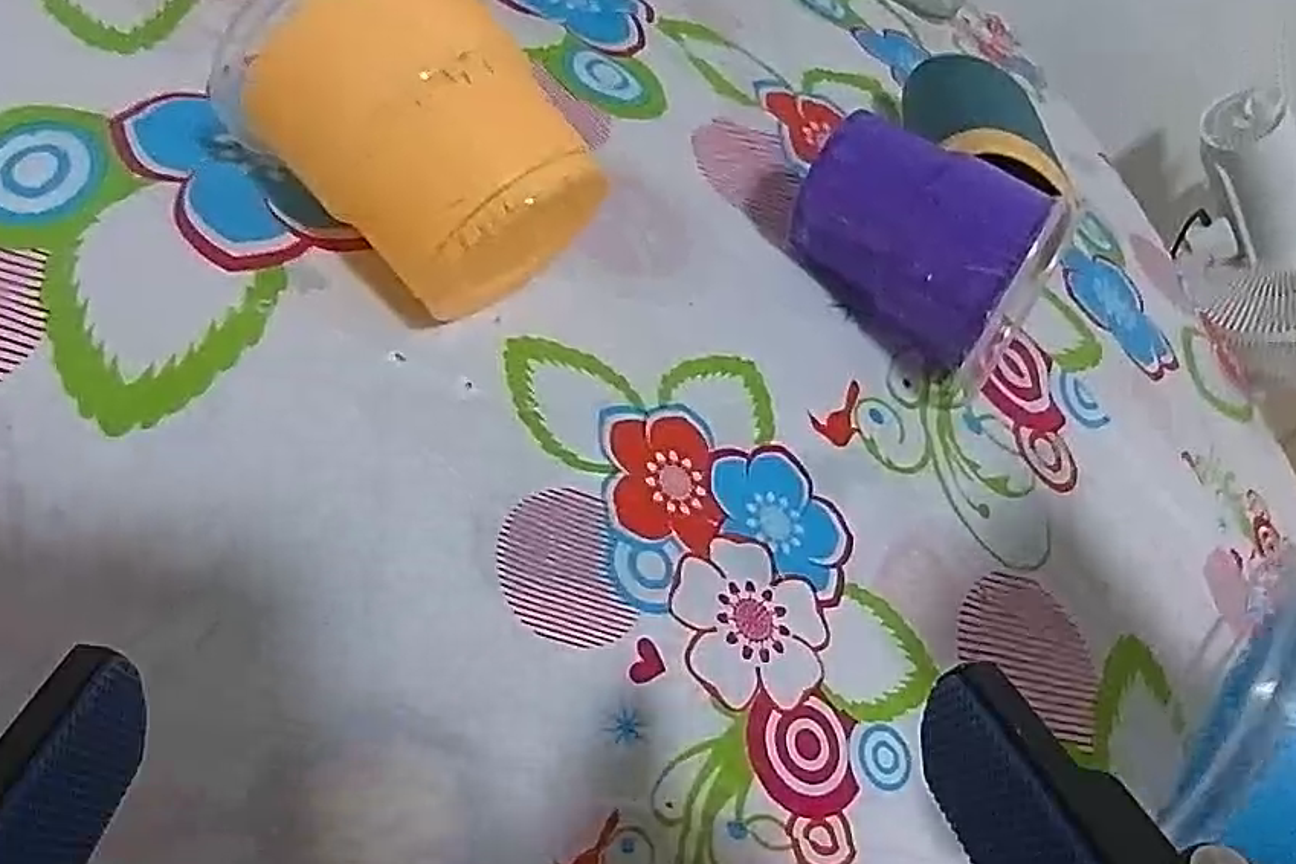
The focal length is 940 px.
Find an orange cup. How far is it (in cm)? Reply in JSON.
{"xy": [419, 122], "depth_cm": 19.6}
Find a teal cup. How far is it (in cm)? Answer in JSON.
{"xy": [976, 107], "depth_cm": 32.8}
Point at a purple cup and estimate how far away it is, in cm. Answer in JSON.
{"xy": [922, 229], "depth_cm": 25.4}
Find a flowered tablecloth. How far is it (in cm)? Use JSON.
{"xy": [212, 542], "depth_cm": 17.4}
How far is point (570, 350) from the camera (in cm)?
23.9
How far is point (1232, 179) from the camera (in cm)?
64.6
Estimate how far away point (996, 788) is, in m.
0.088
